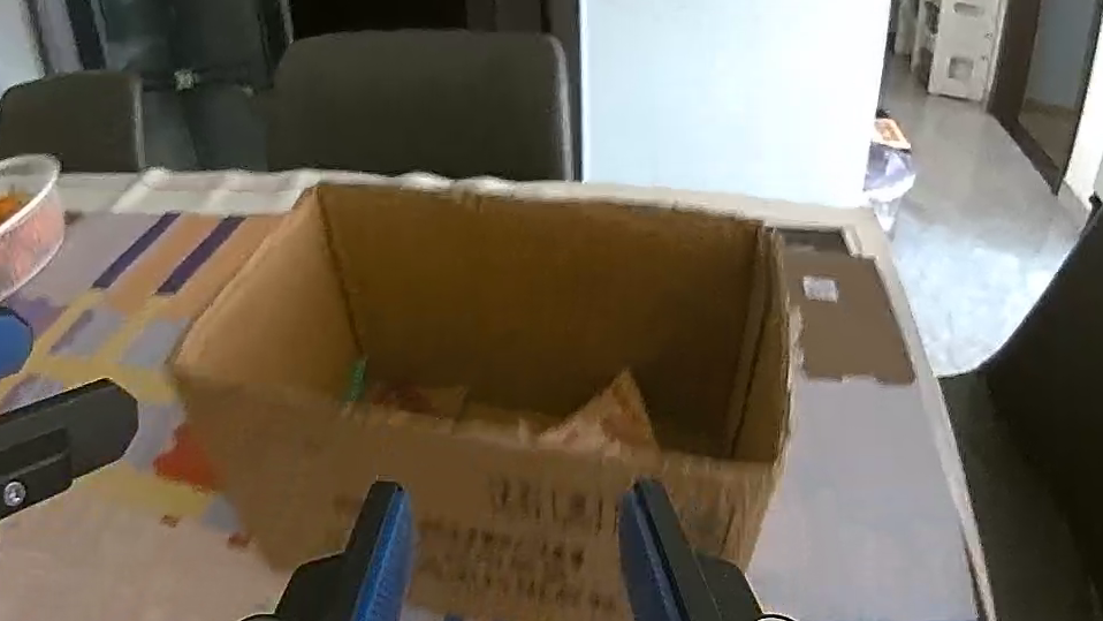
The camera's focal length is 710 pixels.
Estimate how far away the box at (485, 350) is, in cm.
33.4
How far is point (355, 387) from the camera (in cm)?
42.8
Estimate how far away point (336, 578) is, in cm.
9.1
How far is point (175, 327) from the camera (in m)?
0.53
